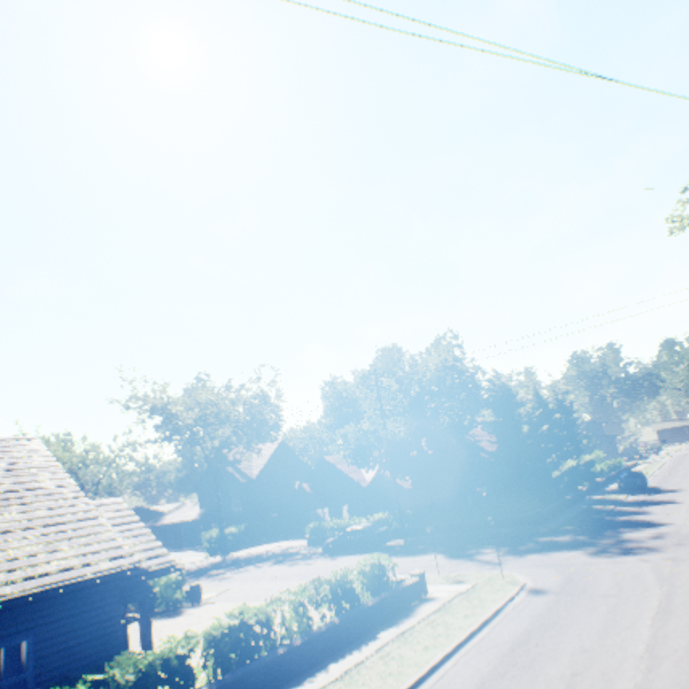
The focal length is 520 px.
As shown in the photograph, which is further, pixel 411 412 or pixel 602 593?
pixel 411 412

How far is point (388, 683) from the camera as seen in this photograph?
11166 mm

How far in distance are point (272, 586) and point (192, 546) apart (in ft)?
144

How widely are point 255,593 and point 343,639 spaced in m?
12.3

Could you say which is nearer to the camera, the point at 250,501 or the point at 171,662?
the point at 171,662

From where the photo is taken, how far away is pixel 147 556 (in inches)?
563

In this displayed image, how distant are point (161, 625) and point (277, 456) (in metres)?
42.2

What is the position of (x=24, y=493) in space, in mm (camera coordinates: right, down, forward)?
(-8856, 4246, 14460)

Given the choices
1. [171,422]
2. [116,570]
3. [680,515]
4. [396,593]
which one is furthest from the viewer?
[171,422]

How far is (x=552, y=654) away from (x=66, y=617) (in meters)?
11.3

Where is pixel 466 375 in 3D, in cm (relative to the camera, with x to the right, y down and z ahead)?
(955, 272, 3972)

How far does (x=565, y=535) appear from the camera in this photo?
26223 mm

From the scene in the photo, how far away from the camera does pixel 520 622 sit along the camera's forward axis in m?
14.0

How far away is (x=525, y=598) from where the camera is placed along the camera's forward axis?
1627cm

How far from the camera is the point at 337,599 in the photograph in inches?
613

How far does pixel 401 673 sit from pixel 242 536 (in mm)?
43688

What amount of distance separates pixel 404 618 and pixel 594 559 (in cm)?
889

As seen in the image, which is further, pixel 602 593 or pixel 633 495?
pixel 633 495

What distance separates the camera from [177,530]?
220ft

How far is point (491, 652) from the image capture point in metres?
12.1

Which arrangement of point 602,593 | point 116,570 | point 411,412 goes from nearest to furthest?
point 116,570
point 602,593
point 411,412

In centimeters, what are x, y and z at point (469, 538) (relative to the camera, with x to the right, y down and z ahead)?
(766, 1204, 3051)

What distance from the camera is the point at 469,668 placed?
450 inches
